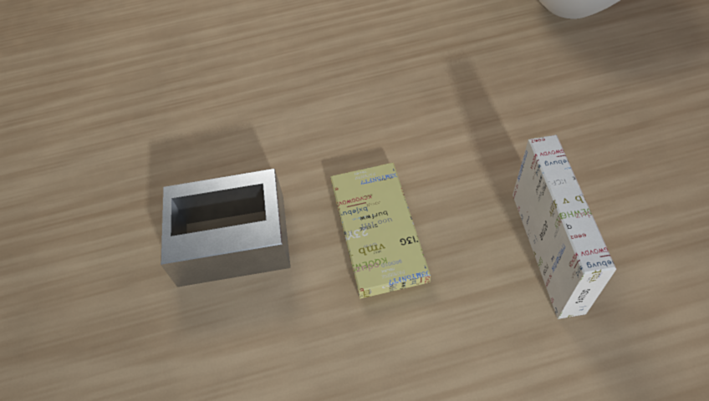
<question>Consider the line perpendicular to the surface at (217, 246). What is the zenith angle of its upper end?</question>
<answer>0°</answer>
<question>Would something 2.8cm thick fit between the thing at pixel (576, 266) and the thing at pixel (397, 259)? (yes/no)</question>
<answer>yes</answer>
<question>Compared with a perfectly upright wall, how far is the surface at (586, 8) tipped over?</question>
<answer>32°</answer>
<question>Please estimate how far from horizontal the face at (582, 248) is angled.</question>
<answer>0°</answer>
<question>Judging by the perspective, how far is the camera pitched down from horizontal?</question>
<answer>57°</answer>
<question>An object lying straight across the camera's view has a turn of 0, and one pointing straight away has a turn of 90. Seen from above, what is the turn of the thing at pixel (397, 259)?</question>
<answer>77°</answer>
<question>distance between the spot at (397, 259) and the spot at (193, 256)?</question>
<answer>10.7cm</answer>
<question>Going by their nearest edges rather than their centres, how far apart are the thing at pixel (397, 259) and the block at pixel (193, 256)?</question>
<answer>3.0cm</answer>
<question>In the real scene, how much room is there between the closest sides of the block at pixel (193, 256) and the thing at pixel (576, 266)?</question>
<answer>13.4cm</answer>
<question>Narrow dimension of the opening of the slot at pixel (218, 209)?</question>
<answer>2.5cm</answer>
